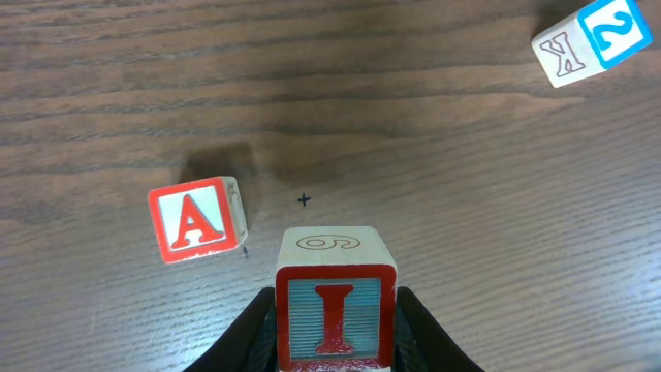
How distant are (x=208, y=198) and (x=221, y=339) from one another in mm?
77

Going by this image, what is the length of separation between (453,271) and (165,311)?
146mm

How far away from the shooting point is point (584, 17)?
15.0 cm

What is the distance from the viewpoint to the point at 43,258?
0.153 m

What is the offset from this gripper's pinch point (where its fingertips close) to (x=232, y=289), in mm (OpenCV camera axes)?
(-48, 17, 68)

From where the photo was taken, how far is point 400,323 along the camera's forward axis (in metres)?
0.080

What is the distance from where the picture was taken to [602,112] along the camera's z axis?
0.185 metres

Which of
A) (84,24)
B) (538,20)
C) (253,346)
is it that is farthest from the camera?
(538,20)

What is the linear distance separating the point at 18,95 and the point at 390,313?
0.186 meters

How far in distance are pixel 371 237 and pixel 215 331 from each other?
10.8 centimetres

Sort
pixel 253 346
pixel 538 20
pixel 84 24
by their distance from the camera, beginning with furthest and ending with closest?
pixel 538 20, pixel 84 24, pixel 253 346

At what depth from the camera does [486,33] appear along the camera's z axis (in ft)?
0.577

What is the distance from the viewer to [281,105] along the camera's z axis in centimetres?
16.4

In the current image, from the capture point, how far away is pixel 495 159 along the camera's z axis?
0.178 meters

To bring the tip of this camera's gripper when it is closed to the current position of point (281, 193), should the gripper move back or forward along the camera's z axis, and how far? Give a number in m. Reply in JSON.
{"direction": "forward", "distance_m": 0.070}

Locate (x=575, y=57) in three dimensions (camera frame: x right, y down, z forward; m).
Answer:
(0.117, -0.062, 0.160)

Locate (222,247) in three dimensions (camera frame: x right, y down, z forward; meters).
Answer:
(-0.044, 0.024, 0.133)

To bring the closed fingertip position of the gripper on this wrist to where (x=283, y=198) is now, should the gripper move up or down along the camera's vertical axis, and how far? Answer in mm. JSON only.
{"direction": "up", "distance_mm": 27}

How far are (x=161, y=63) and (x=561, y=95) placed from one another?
208 mm

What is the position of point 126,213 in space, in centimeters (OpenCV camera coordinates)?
(-9.7, 1.3, 15.7)

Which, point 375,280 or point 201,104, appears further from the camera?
point 201,104

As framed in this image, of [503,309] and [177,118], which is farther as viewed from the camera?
[503,309]

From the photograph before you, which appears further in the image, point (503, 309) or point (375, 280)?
point (503, 309)

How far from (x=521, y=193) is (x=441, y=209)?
0.151 ft

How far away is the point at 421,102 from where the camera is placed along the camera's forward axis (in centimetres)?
17.3

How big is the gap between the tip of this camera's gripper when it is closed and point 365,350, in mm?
17

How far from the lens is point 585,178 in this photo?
0.185m
